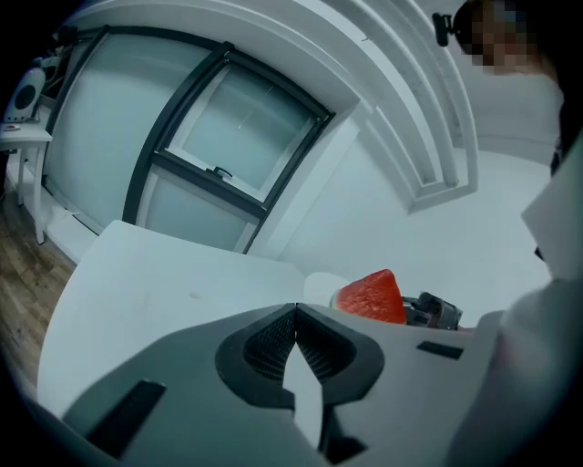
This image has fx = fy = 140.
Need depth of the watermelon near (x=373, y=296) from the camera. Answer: Roughly 5.0 in.
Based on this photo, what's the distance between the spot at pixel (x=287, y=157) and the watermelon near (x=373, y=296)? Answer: Roughly 39.0 in.
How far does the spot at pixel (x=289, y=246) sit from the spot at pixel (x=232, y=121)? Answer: Roughly 35.0 in.
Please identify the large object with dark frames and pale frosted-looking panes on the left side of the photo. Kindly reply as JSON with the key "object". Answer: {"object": "window"}
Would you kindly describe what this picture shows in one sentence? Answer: A fisheye view over a dark gripper shows a white table with a red, wedge-shaped object near its edge, in a bright white room with large dark-framed windows and a partly visible person at the upper right.
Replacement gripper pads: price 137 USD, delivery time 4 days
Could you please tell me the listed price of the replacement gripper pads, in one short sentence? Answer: The replacement gripper pads are priced at 137 USD.
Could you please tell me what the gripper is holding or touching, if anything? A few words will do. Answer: Nothing; the jaws look empty.
